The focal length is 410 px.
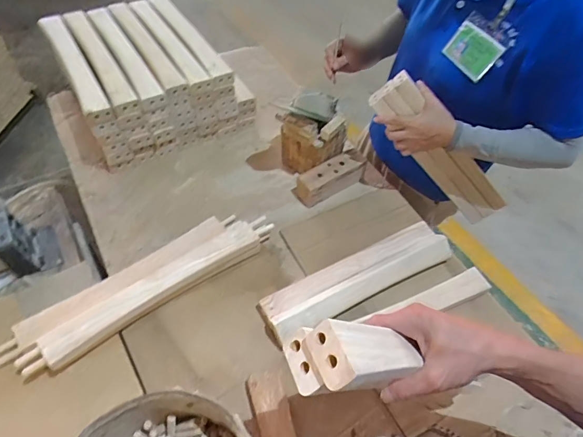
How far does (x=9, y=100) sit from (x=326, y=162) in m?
1.66

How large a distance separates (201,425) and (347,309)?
304 millimetres

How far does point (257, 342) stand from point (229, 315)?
0.223 ft

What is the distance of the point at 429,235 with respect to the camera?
770 millimetres

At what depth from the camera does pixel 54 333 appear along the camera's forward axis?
621 mm

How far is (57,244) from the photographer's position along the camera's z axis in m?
0.76

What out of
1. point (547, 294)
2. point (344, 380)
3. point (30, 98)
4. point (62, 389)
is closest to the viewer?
point (344, 380)

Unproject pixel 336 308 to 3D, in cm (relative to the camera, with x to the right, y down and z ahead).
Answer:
(7.9, 15.6, 70.0)

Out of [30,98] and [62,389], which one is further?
[30,98]

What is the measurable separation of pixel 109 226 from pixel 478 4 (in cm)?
76.7

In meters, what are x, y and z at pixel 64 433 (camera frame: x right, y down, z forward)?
(-0.321, 0.304, 0.590)

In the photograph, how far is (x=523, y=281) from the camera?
1584 millimetres

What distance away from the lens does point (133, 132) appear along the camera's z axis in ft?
2.70

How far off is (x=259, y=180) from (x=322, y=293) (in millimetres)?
306

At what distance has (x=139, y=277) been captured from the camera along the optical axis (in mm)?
683

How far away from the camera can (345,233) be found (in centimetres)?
82.0

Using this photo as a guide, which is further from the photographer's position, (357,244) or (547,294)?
(547,294)

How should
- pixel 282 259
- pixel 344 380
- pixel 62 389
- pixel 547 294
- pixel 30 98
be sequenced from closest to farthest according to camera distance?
pixel 344 380
pixel 62 389
pixel 282 259
pixel 547 294
pixel 30 98

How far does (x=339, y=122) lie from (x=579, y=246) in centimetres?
152.3

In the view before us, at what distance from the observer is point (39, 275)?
2.381ft

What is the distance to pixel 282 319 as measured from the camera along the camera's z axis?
0.67 meters

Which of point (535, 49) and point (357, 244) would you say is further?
point (357, 244)

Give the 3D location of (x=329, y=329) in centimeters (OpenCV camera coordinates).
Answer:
(3.0, 8.7, 31.8)
